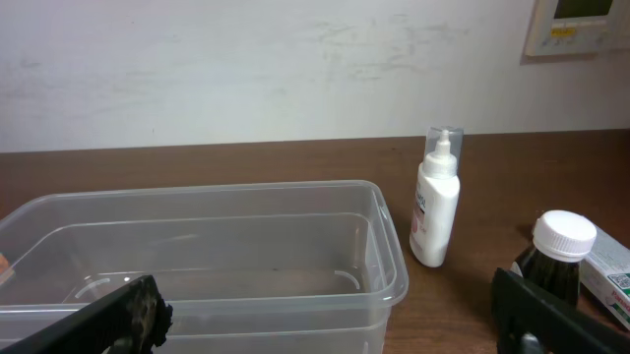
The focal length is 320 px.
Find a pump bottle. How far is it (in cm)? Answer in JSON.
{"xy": [436, 212], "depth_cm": 29.0}
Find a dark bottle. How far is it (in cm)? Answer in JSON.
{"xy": [556, 261], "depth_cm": 20.4}
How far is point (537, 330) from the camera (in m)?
0.069
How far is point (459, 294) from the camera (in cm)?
29.5
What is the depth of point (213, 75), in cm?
58.1
